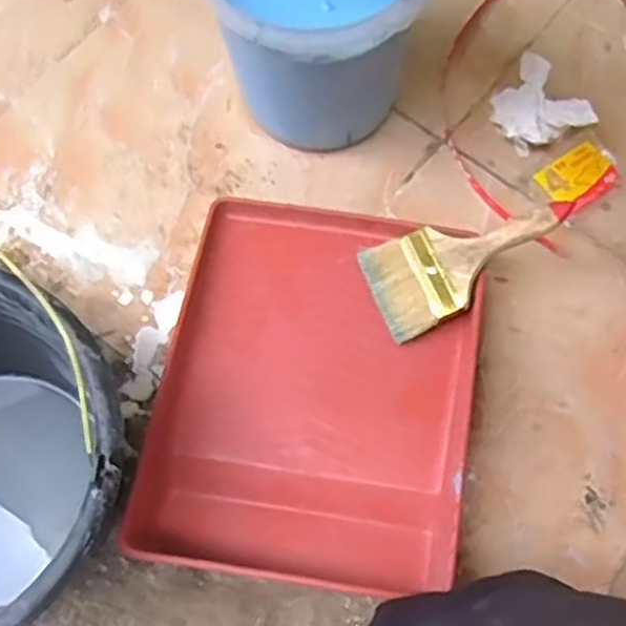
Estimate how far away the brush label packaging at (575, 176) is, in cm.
82.0
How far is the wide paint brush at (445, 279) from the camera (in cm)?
72.3
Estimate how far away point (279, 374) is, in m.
0.704
